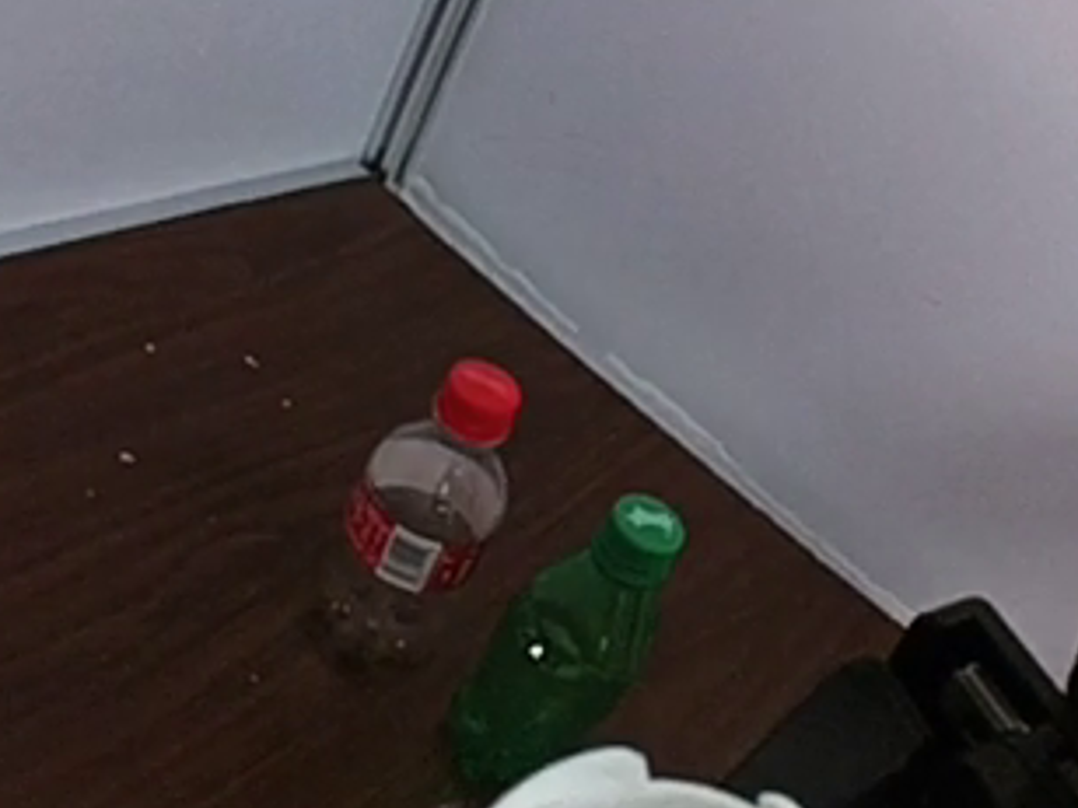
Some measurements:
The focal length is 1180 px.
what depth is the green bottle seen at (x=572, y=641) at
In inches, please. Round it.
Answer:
17 inches
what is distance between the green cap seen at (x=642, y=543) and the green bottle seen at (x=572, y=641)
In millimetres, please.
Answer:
55 millimetres
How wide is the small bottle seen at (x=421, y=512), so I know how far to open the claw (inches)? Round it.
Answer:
2 inches
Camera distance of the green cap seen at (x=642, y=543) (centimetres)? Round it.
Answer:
42 centimetres
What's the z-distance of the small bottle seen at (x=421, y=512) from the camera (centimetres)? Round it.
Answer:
46 centimetres
